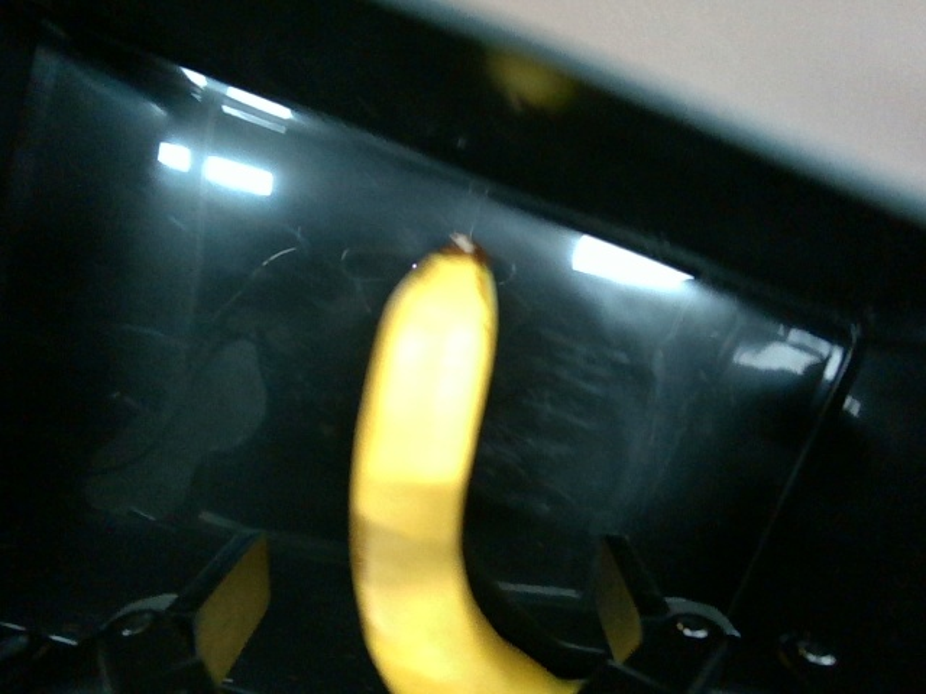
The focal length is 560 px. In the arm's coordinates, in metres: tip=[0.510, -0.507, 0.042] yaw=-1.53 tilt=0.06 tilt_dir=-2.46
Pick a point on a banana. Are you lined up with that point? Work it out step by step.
Banana: at (431, 644)
Where the gripper would land: (433, 550)
Gap right in the picture: about -0.001 m
Gap up in the picture: about -0.032 m
Picture right, in the arm's axes = (cos(yaw), sin(yaw)) = (cos(-1.53), sin(-1.53)) = (0.041, -0.999)
Picture up, in the arm's axes = (-sin(yaw), cos(yaw)) = (0.999, 0.041)
Move = gap right * picture right + gap up * picture up = -0.001 * (0.041, -0.999) + (-0.032) * (0.999, 0.041) = (-0.032, 0.000) m
New position = tip + move = (0.510, -0.507) + (-0.032, 0.000) = (0.478, -0.507) m
Length of the move = sqrt((-0.032)^2 + 0.000^2) = 0.032 m
Lined up (within 0.02 m)? 0.032 >= 0.02, so no
